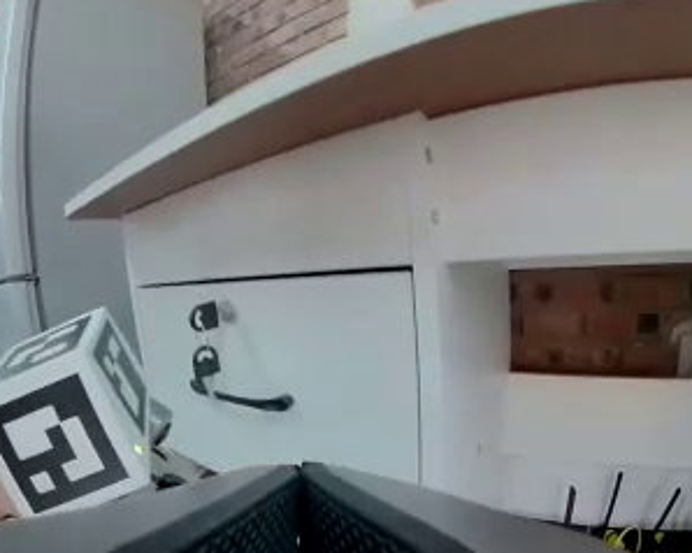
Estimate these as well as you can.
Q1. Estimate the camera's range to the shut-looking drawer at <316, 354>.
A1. I'd estimate 23.1 centimeters.

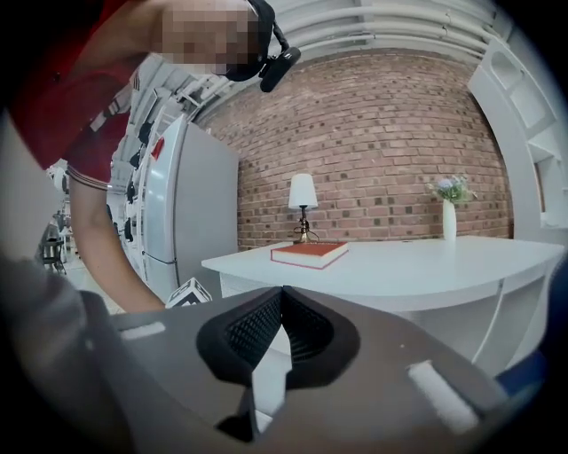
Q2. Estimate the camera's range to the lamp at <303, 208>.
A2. I'd estimate 71.3 centimeters.

